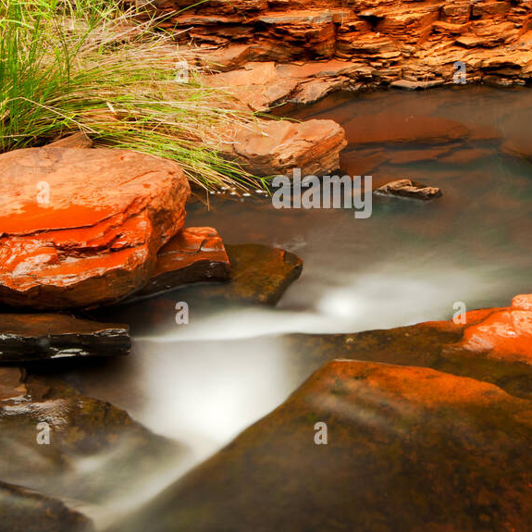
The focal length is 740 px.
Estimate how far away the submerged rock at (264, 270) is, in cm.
354.7
